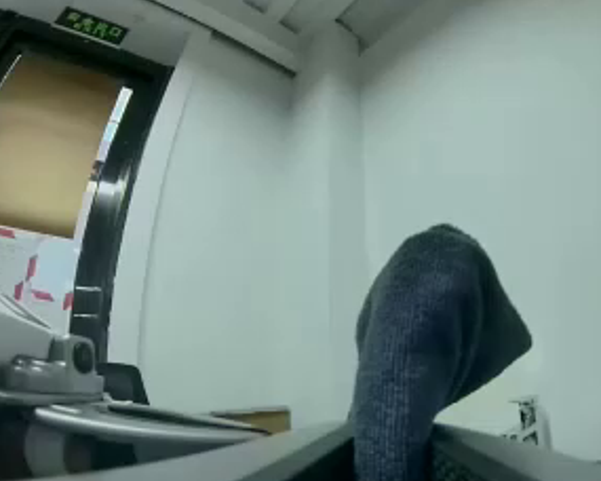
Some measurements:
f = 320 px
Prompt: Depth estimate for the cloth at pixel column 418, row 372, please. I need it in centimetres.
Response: The camera is 8.9 cm from the cloth at pixel column 418, row 372.

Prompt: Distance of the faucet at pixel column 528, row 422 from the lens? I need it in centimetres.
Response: That's 49.2 cm.

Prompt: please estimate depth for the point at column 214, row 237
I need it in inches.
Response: Looks like 48.0 in.

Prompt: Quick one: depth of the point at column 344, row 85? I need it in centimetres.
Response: Its depth is about 146.5 cm.

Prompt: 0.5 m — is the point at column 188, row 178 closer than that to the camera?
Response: nope

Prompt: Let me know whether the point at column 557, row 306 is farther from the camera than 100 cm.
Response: nope

